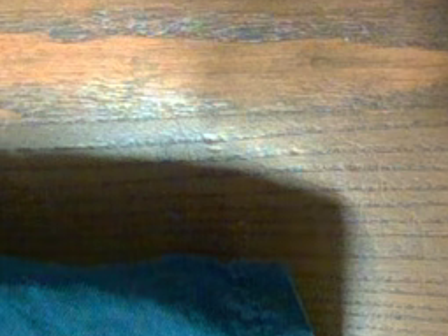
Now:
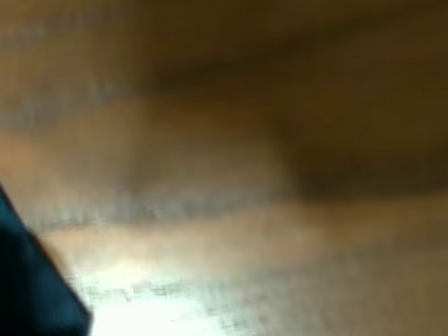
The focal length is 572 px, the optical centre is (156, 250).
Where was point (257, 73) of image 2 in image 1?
out of view
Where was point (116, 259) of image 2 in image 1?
[169, 72]
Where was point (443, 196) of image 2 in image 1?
out of view
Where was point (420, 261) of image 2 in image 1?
out of view
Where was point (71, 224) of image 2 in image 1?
[133, 30]
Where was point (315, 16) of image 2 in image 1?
out of view
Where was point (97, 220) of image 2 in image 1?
[158, 30]
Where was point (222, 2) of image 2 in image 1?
out of view
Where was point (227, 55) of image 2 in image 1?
out of view
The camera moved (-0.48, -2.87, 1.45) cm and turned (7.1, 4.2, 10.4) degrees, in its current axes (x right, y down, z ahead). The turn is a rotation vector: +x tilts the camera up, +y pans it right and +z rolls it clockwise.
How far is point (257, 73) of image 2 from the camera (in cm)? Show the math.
Match in image 1: out of view, so can't triangulate
Estimated depth ≈ 12.1 cm
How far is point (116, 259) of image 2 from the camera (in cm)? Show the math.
Match in image 1: (169, 72)
Lens distortion: small
With the camera's turn undone = (169, 72) rotated by (-7.1, -4.2, -10.4) degrees = (102, 151)
Shift in y = 151 - 259 = -108 px
Pixels from centre = 151 - 250 = -99 px
Depth = (focal length * move down - pixels from centre * move ahead) / shift = (572 * (-2.87) - (-99) * 1.45) / (-108) = (-1641.64 - (-143.55)) / (-108) = -1498.09 / (-108) = 13.9 cm
